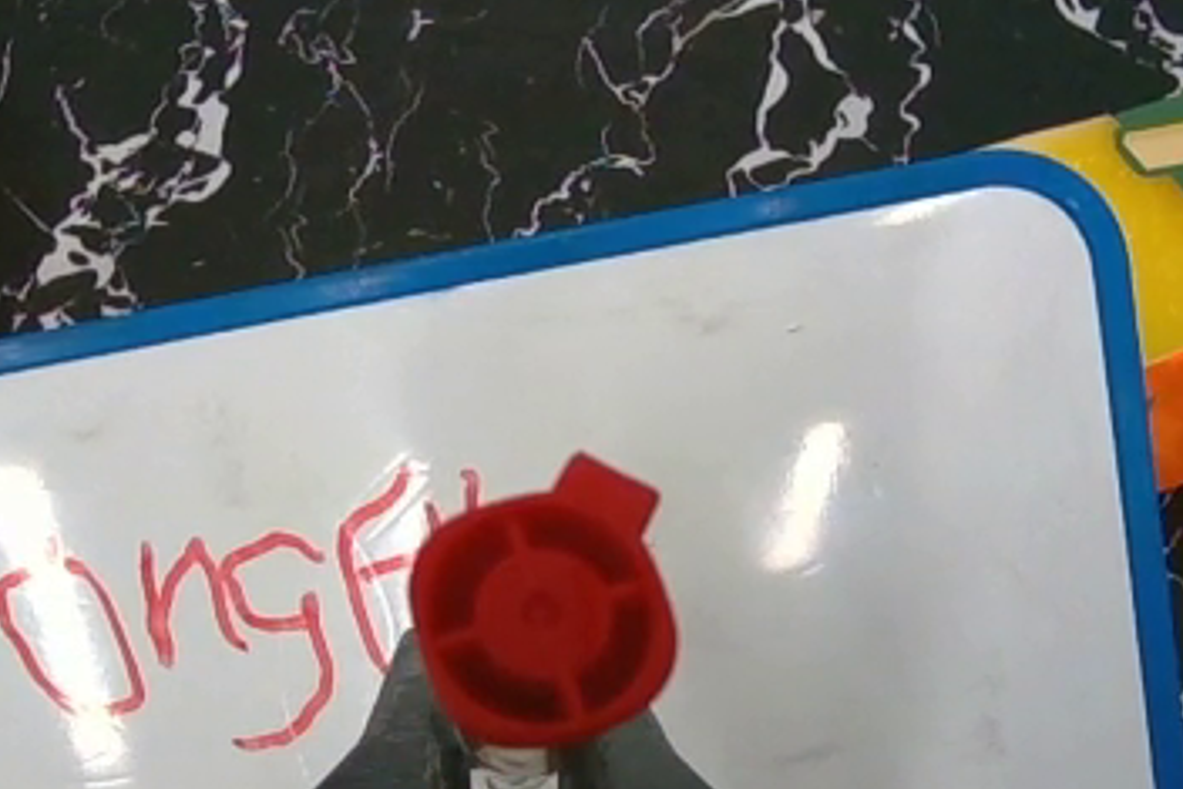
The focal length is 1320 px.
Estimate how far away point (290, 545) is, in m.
0.221
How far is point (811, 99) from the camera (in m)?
0.430
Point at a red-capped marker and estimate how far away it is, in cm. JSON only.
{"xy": [546, 626], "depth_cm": 8.3}
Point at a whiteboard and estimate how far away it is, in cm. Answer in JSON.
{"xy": [25, 612], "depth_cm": 22.4}
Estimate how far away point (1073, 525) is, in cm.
21.4
